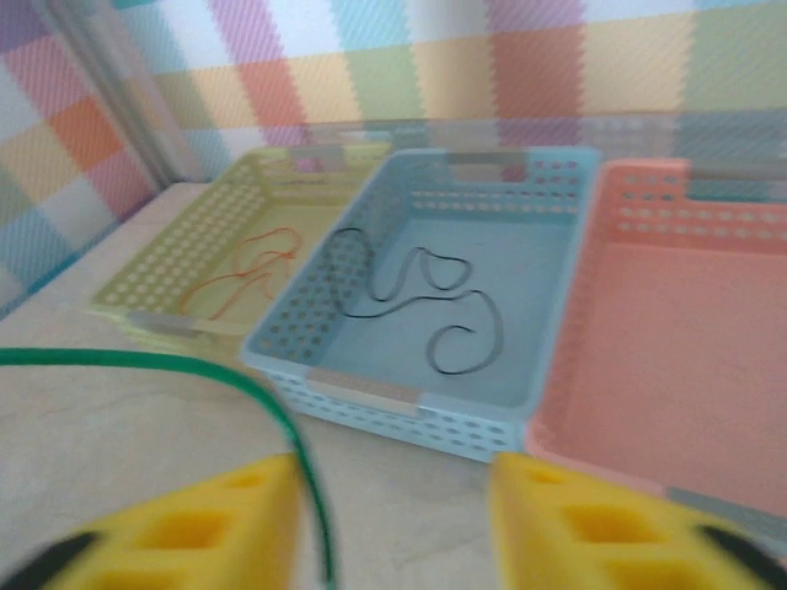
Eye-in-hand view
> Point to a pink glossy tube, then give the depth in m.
not in view
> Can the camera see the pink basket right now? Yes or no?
yes
